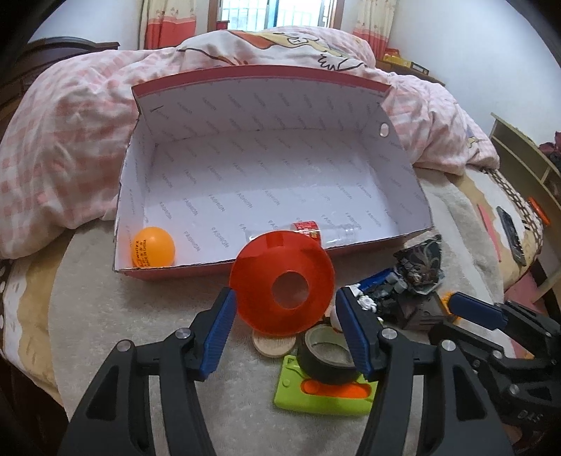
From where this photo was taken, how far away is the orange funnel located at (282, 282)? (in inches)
5.0 in or so.

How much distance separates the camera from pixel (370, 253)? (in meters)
0.206 m, roughly.

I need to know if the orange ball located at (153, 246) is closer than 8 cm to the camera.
Nope.

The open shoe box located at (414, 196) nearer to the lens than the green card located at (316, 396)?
Nope.

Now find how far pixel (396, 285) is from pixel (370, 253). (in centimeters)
Estimated: 6.3 cm.

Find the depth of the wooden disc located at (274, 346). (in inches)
5.3 in, roughly.

